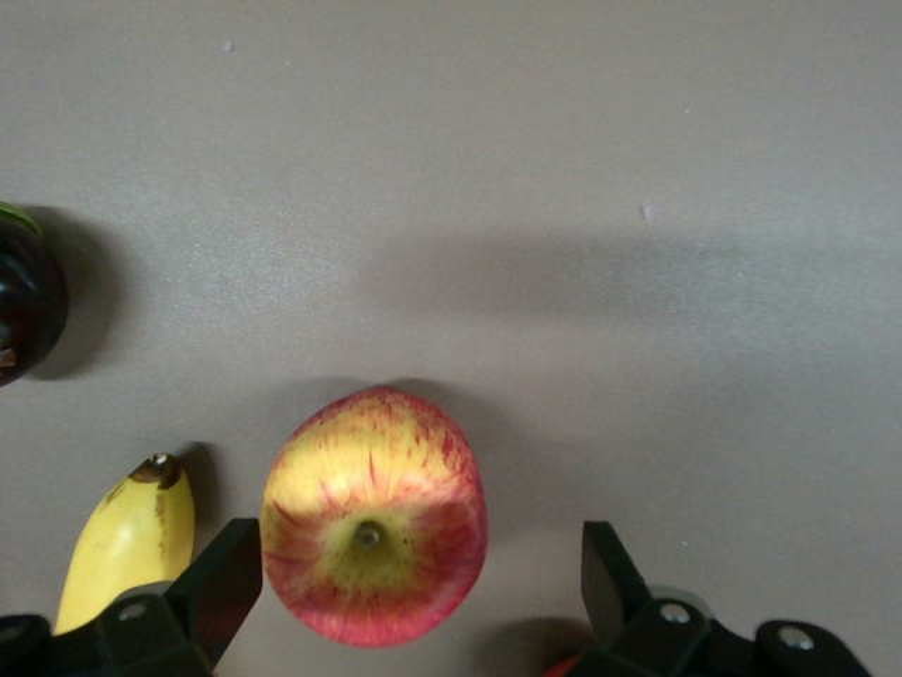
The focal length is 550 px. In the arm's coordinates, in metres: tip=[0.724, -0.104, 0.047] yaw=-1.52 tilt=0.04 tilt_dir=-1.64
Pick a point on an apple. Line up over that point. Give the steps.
Apple: pixel (374, 516)
Spot straight below the gripper: (421, 551)
Error right in the picture: about -0.012 m
Error up in the picture: about 0.015 m
Picture right, in the arm's axes = (cos(yaw), sin(yaw)) = (cos(-1.52), sin(-1.52)) = (0.051, -0.999)
Picture up, in the arm's axes = (-sin(yaw), cos(yaw)) = (0.999, 0.051)
Move = error right * picture right + error up * picture up = -0.012 * (0.051, -0.999) + 0.015 * (0.999, 0.051) = (0.014, 0.013) m
Goal = tip + move = (0.724, -0.104) + (0.014, 0.013) = (0.738, -0.091) m
Distance to move = sqrt(0.014^2 + 0.013^2) = 0.019 m
Lined up to begin with (within 0.02 m)? 0.019 < 0.02, so yes
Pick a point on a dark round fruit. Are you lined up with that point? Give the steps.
Dark round fruit: pixel (21, 303)
Spot straight below the gripper: (421, 551)
Error right in the picture: about -0.120 m
Error up in the picture: about 0.076 m
Picture right, in the arm's axes = (cos(yaw), sin(yaw)) = (cos(-1.52), sin(-1.52)) = (0.051, -0.999)
Picture up, in the arm's axes = (-sin(yaw), cos(yaw)) = (0.999, 0.051)
Move = error right * picture right + error up * picture up = -0.120 * (0.051, -0.999) + 0.076 * (0.999, 0.051) = (0.070, 0.124) m
Goal = tip + move = (0.724, -0.104) + (0.070, 0.124) = (0.794, 0.020) m
Distance to move = sqrt(0.070^2 + 0.124^2) = 0.142 m
Lined up (within 0.02 m)? 0.142 >= 0.02, so no
